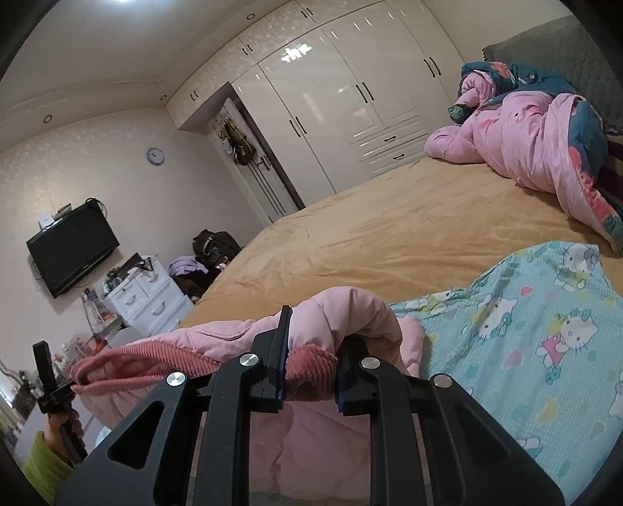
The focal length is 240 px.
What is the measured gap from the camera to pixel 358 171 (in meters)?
2.317

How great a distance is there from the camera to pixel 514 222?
42.3 centimetres

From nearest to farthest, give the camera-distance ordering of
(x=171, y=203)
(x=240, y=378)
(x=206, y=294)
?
(x=240, y=378)
(x=206, y=294)
(x=171, y=203)

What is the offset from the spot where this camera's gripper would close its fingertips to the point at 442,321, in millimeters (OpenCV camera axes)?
(223, 75, 221)

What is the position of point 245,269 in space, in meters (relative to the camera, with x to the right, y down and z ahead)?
(-0.325, 0.069, 1.162)

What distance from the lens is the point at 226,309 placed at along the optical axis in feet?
2.823

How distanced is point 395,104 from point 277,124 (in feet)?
3.991

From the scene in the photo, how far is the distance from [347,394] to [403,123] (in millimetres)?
2472

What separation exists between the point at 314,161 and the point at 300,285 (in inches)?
77.16

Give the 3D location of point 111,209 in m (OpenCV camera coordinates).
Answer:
(-1.756, -0.410, 1.533)

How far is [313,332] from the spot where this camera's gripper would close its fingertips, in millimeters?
42

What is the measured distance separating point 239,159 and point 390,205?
2.477m

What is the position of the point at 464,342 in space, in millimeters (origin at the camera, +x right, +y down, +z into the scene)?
(234, 131, 291)

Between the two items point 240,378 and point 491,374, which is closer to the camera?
point 240,378

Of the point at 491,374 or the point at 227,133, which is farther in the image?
the point at 227,133

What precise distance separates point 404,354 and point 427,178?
974 mm

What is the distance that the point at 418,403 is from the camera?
0.198 ft

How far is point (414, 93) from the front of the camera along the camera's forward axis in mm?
1748

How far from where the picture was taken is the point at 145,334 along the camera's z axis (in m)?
1.297

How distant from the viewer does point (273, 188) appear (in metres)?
2.955

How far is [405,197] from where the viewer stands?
0.933 m

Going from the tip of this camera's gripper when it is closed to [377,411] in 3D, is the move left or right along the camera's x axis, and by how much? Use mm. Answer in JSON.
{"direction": "right", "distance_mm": 18}

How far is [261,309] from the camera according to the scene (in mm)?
724

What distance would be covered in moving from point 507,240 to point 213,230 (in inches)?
107.88

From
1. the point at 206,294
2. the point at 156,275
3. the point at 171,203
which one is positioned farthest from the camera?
the point at 171,203

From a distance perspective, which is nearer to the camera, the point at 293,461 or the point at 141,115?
the point at 293,461

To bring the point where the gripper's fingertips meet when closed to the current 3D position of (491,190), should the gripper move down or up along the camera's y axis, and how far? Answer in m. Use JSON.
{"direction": "up", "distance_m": 0.255}
